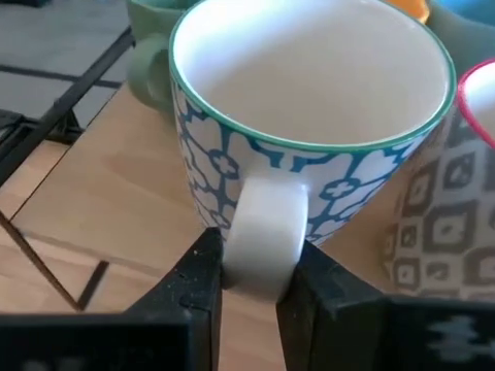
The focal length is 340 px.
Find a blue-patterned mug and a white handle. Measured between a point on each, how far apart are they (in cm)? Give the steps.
Blue-patterned mug: pixel (270, 61), depth ≈ 12.6 cm
White handle: pixel (268, 225), depth ≈ 7.7 cm
Difference in the image plane ≈ 5.7 cm
Depth difference = 12.6 - 7.7 = 4.9 cm
Total distance = √(difference in the image plane² + depth difference²) = √(5.7² + 4.9²) = 7.5 cm
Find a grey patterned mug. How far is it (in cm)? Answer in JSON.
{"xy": [463, 237], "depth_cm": 12.5}
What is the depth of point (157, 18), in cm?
19.7
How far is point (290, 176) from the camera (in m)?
0.086
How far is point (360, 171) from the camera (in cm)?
8.6
